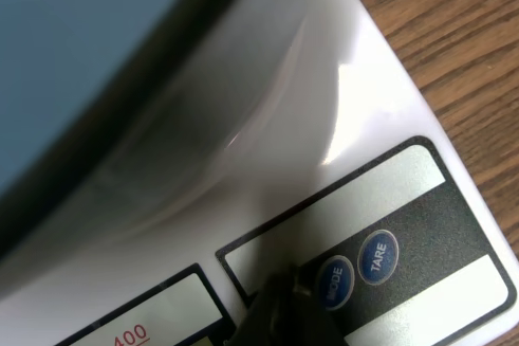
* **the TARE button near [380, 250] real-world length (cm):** 1.6
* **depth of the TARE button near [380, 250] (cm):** 9.7
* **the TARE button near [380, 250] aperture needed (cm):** 1.1
